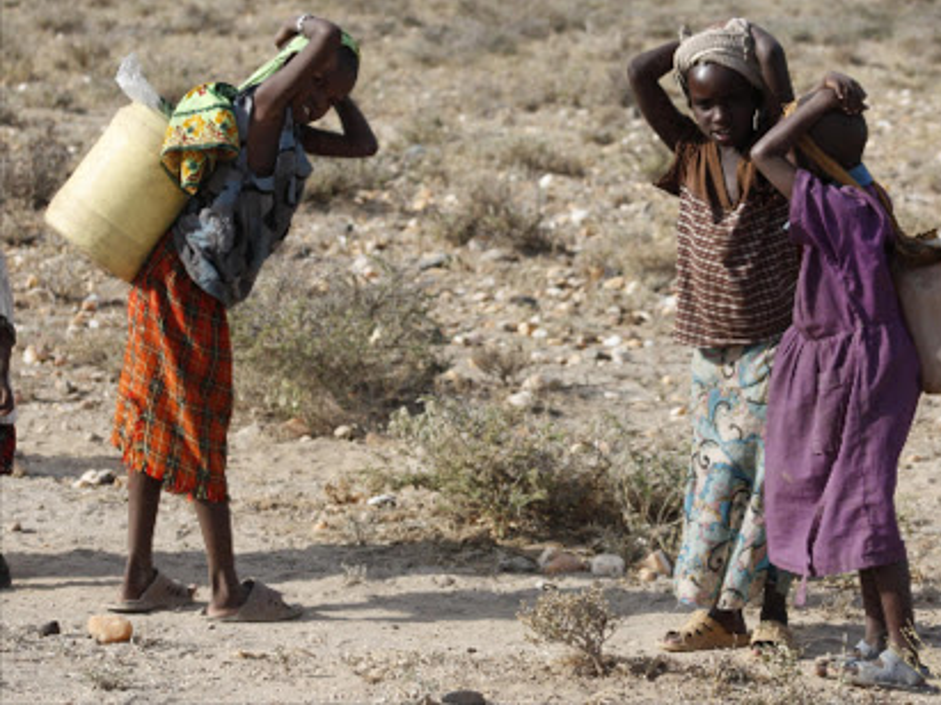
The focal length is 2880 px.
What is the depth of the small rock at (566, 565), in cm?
913.3
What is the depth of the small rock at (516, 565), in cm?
918.0
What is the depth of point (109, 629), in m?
7.629
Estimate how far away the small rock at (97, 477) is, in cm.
1049.2
